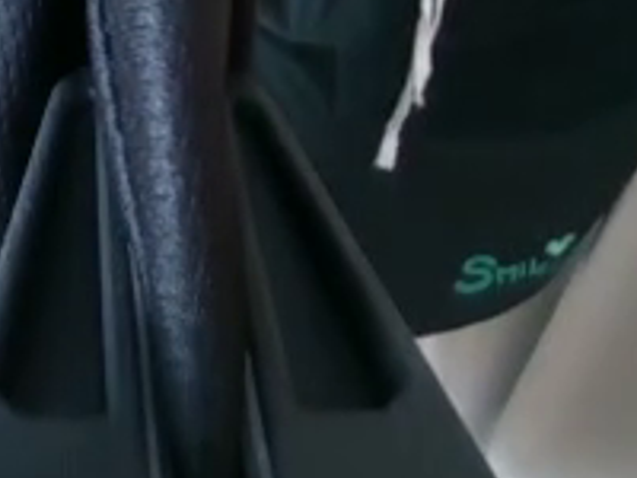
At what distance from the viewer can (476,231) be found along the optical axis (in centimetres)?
76.6

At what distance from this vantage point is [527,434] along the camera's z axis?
3.559ft

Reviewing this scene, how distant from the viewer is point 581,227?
809 mm

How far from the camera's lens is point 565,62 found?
67.9 cm

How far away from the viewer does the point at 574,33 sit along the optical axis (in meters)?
0.668

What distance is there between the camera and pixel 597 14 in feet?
2.182

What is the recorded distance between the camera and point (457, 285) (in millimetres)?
811

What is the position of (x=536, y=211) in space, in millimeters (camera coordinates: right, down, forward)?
(145, -21, 769)

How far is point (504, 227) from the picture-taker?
0.775 metres

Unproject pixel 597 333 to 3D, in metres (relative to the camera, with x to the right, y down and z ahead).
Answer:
(0.227, 0.077, 0.958)

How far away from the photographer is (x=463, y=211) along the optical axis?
74.5cm
